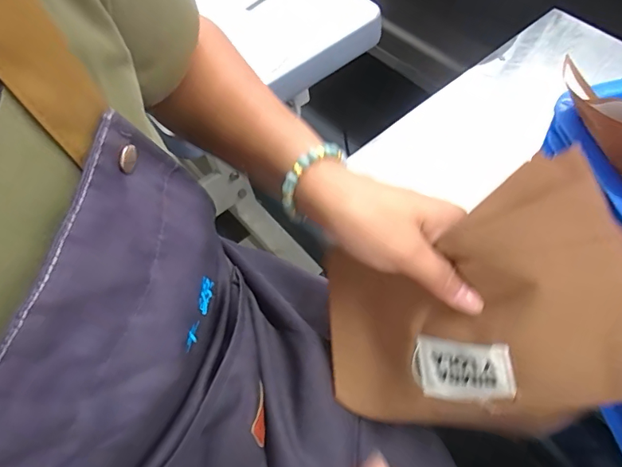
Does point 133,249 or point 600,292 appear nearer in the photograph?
point 133,249

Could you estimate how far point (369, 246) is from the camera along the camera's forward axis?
0.268 meters

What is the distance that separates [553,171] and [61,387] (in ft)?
0.794

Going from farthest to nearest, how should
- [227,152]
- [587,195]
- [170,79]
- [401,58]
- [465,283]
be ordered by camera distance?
[401,58], [227,152], [170,79], [465,283], [587,195]

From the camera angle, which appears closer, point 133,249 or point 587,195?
point 133,249

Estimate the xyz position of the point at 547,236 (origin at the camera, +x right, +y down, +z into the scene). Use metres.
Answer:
(0.124, 0.001, 0.235)

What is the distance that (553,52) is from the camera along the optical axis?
737mm

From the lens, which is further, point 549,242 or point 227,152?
point 227,152

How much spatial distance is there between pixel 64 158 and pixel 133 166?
26mm

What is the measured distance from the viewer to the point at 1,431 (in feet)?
0.525

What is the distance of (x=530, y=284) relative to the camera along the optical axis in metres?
0.247

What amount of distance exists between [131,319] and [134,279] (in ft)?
0.054

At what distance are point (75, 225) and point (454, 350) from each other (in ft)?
0.731

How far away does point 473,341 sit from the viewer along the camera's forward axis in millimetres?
280

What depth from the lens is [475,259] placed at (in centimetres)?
26.0

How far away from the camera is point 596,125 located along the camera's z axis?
0.336m

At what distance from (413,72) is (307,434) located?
1.167 m

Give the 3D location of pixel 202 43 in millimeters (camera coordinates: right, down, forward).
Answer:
(-82, -145, 357)

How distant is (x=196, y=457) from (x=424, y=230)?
19.6cm

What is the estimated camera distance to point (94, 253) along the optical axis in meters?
0.179

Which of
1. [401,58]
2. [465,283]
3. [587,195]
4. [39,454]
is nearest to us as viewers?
[39,454]

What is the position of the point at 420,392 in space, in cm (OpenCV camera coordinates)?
(7.5, 10.9, 31.1)

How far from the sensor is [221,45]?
1.192ft
